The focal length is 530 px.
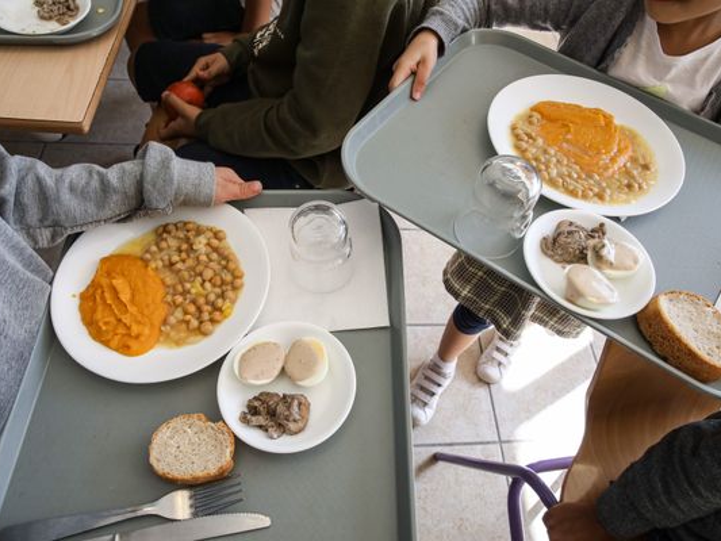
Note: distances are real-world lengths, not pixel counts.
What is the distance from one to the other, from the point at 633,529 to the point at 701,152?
0.75m

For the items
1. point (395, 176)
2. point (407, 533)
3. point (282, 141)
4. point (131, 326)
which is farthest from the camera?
point (282, 141)

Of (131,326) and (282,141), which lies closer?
(131,326)

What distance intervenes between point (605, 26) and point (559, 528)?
102cm

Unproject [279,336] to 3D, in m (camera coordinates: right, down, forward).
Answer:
(-0.13, 0.10, 0.84)

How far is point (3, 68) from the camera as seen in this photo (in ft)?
3.87

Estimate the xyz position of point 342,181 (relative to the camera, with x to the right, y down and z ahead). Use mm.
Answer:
(-46, -228, 1350)

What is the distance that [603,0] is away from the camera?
45.2 inches

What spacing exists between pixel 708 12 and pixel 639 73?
8.0 inches

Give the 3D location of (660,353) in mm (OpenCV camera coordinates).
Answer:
(459, 127, 813)

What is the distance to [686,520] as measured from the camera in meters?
0.79

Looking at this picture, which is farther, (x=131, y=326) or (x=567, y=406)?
(x=567, y=406)

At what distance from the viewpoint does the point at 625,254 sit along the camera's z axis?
0.88 meters

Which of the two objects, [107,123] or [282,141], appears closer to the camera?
[282,141]

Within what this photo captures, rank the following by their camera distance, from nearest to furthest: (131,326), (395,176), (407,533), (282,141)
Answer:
(407,533) < (131,326) < (395,176) < (282,141)

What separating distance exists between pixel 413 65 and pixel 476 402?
106 cm

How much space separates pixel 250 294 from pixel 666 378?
81 centimetres

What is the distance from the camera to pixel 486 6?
4.17ft

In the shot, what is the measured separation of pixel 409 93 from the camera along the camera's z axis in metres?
1.10

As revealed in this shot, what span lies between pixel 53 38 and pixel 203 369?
3.06 ft

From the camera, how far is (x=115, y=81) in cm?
234

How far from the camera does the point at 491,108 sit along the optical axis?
109 cm

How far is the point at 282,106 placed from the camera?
1.23 meters
